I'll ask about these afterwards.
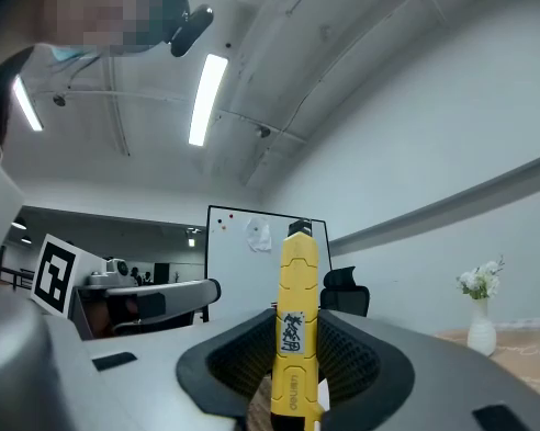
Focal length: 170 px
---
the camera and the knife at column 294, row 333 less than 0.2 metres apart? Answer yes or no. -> Yes.
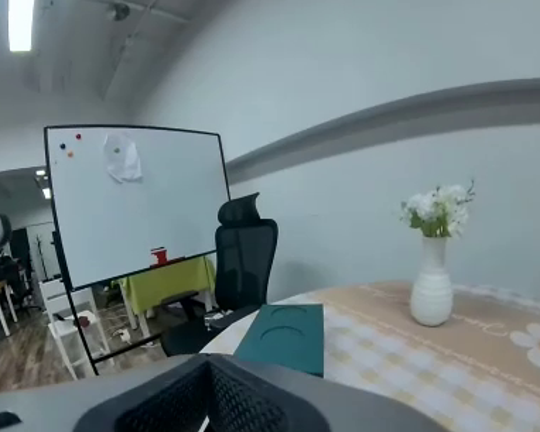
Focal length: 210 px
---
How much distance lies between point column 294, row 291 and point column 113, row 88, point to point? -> 3.3 metres.
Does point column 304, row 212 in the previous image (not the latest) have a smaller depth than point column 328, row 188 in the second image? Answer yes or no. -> No.
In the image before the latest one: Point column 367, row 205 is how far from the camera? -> 1.3 metres.
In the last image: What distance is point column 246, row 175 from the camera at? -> 1.7 metres.
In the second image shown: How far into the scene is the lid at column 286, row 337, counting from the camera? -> 0.4 metres.
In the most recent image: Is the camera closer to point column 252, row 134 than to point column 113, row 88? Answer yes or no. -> Yes.
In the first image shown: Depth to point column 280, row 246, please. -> 1.4 metres.
